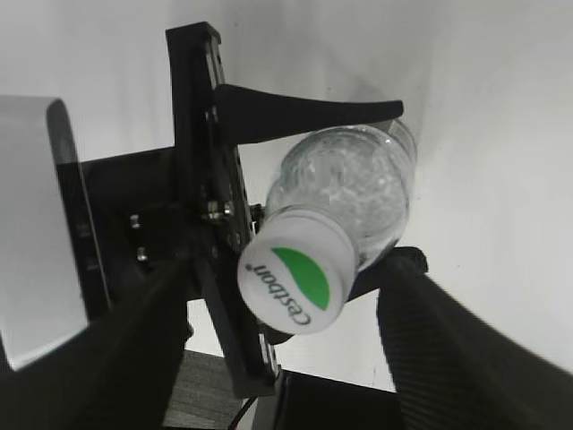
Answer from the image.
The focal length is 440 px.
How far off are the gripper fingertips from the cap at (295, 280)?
0.007 m
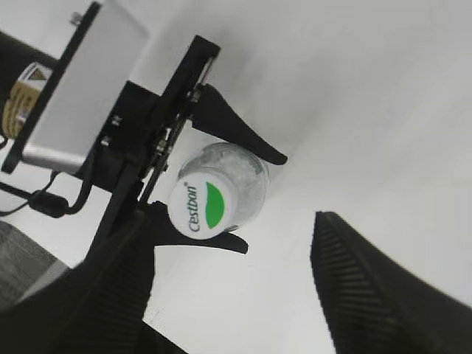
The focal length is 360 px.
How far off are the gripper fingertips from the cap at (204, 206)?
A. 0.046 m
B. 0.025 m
A
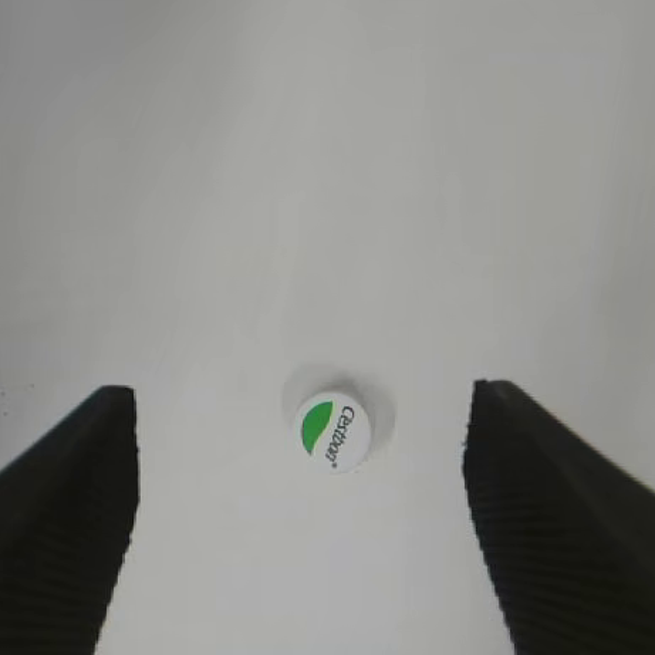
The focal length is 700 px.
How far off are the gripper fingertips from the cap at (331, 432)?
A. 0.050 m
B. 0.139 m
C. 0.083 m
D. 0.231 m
B
